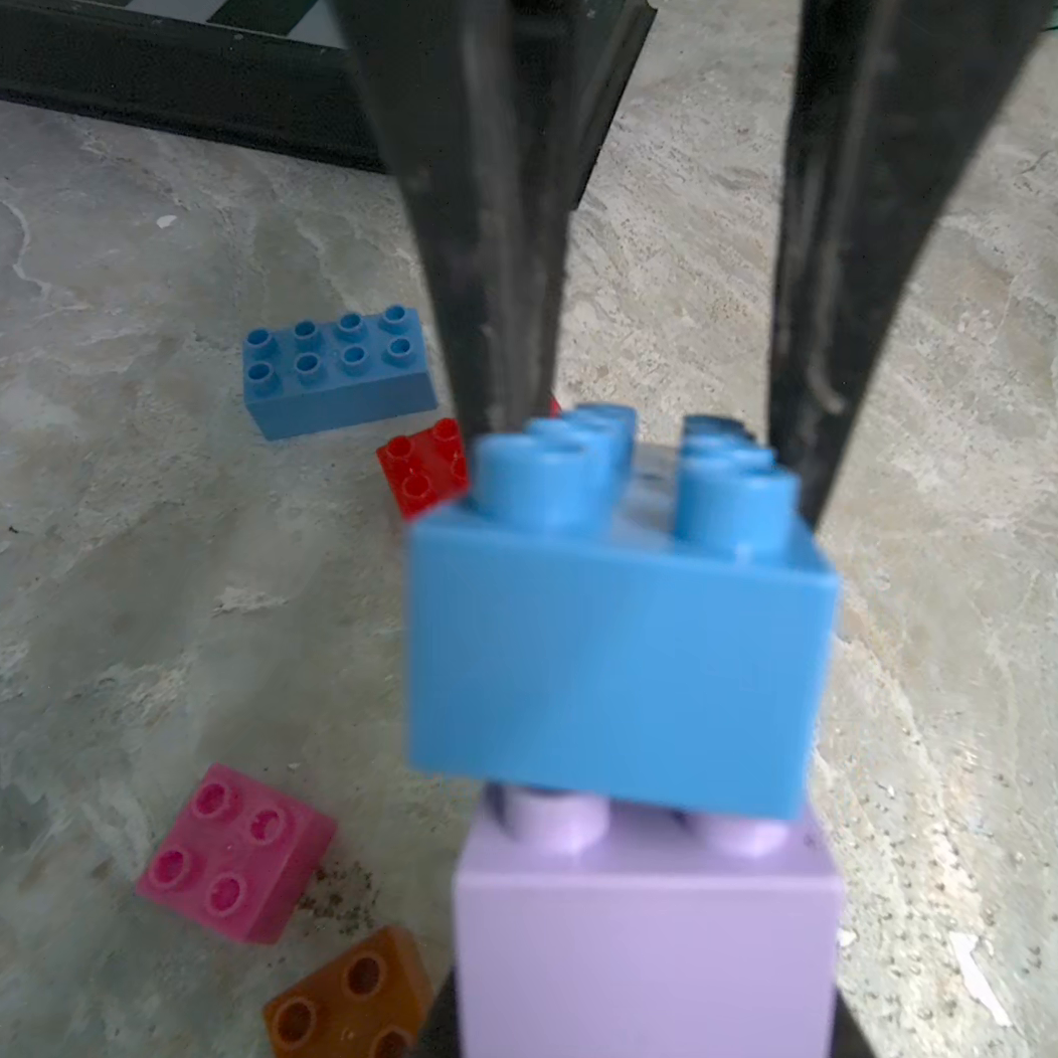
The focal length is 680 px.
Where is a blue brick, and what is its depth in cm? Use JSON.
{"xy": [324, 375], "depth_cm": 23.8}
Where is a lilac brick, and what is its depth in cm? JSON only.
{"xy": [646, 941], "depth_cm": 6.2}
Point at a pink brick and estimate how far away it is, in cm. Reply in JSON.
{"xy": [236, 858], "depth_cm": 16.9}
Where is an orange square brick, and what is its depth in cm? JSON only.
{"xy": [344, 1025], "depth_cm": 15.4}
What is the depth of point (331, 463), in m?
0.24
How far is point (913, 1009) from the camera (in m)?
0.17
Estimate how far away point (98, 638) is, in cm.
21.2
